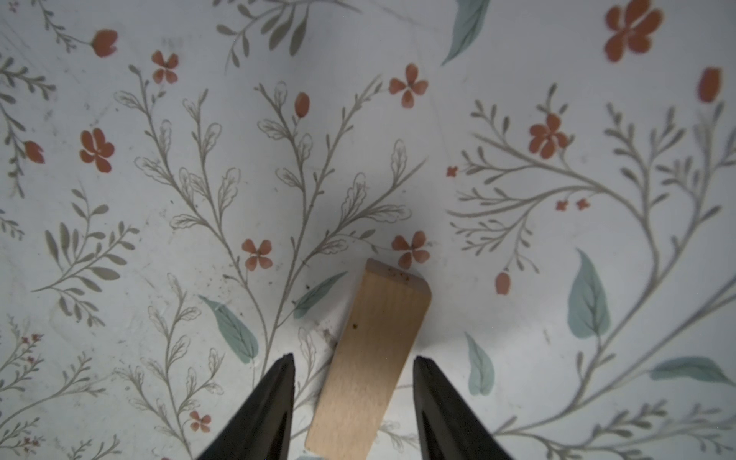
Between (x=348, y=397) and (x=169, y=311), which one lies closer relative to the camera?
(x=348, y=397)

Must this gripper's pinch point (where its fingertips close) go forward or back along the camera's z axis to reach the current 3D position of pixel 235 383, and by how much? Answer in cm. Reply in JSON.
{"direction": "forward", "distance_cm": 2.5}

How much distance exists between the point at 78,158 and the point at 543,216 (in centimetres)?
18.9

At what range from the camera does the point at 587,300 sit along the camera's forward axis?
0.10 metres

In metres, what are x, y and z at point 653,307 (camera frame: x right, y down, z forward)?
(0.106, 0.027, 0.092)

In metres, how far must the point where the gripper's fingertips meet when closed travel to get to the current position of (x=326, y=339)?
0.02

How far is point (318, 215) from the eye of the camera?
0.10 metres

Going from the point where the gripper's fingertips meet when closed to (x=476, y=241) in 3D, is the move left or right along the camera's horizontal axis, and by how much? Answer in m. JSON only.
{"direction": "right", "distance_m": 0.044}

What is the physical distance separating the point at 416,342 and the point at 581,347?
0.201 ft

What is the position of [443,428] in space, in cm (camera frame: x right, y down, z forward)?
(2.2, 4.9, 6.7)

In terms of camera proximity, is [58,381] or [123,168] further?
[58,381]

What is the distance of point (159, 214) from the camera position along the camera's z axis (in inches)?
4.34

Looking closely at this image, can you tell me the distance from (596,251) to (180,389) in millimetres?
186

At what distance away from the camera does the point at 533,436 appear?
0.347 ft

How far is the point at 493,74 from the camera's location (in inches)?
3.40

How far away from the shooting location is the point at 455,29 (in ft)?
0.28

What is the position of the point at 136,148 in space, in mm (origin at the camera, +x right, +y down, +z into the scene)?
(-91, -30, 106)

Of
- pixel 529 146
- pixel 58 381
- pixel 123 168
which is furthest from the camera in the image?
pixel 58 381

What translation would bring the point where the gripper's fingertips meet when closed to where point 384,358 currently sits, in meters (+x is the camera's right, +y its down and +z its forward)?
(0.009, -0.006, -0.003)

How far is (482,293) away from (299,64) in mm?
105

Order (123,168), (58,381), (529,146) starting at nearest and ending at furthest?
(529,146) → (123,168) → (58,381)

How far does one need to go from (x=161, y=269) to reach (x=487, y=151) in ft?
0.46

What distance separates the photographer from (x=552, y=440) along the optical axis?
4.14 inches

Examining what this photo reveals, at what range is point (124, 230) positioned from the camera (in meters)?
0.11

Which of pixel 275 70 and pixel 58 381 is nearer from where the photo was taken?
pixel 275 70

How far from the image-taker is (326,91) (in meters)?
0.09

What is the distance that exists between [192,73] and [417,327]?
12.2 centimetres
